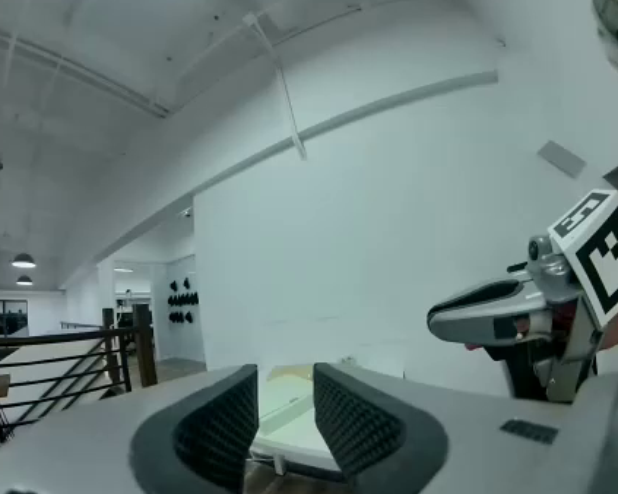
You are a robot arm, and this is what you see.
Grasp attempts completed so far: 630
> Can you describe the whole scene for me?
Two dark, textured gripper fingers reach in from the bottom of a wide-angle view of a large indoor space with tall white walls. On the right is a grey and silver mechanical device with a black-and-white patterned marker on it. On the left there is a dark railing, with hanging lamps and another area beyond it.
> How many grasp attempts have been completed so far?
630 grasp attempts
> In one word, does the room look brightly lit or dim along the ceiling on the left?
Dim
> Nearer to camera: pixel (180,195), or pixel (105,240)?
Pixel (180,195)
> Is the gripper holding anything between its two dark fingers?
No, nothing.
